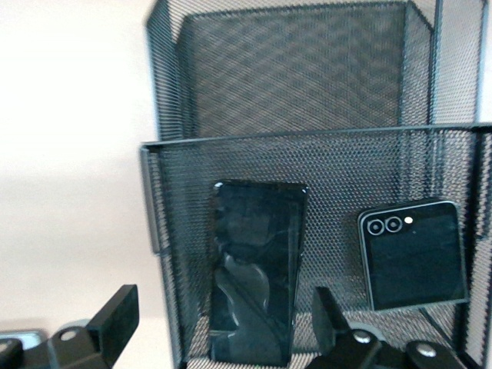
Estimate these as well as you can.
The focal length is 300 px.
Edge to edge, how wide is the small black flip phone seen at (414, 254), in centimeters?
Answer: around 7.4 cm
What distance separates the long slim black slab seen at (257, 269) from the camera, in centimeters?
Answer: around 23.0 cm
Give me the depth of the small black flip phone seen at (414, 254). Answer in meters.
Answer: around 0.223 m
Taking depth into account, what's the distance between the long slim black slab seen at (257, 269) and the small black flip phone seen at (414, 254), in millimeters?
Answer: around 120 mm
